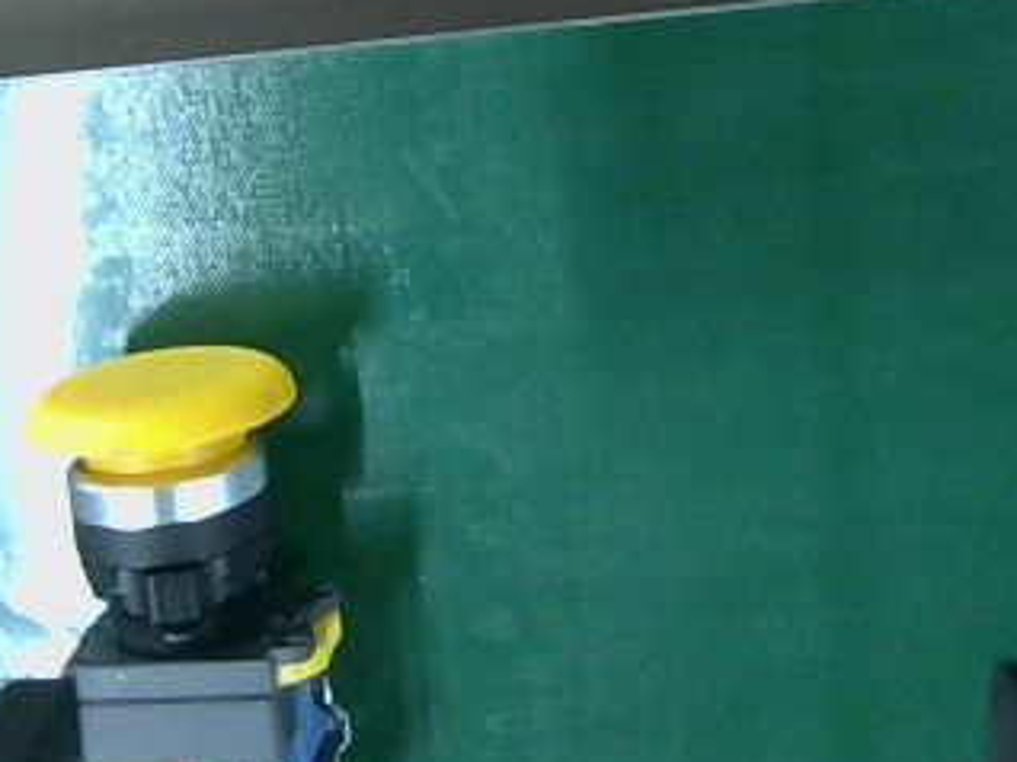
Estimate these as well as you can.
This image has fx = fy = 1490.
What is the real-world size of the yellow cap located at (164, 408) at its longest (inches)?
1.5 inches
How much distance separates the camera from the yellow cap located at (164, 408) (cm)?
21.3 centimeters
